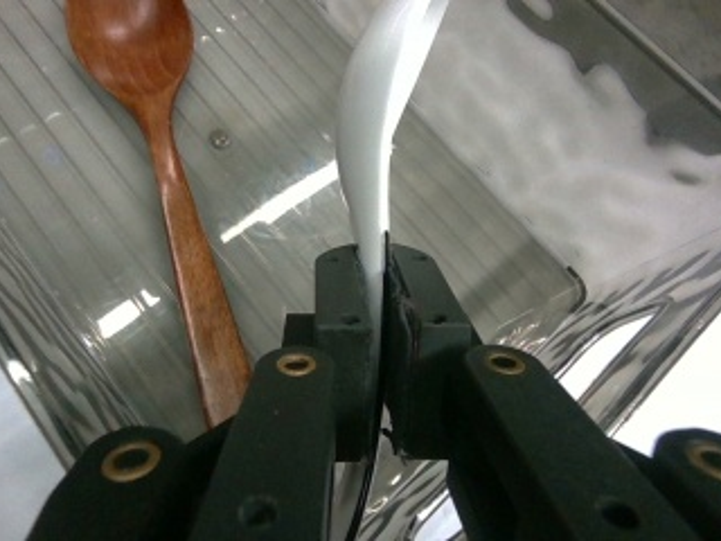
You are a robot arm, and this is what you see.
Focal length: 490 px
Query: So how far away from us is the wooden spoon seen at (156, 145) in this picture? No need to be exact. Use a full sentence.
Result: The wooden spoon seen at (156, 145) lies at roughly 153 mm from the camera.
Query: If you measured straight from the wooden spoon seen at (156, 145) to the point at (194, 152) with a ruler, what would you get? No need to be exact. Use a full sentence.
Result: From the wooden spoon seen at (156, 145) to the point at (194, 152) it is 19 mm.
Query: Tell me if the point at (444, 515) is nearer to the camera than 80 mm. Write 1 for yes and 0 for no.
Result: 0
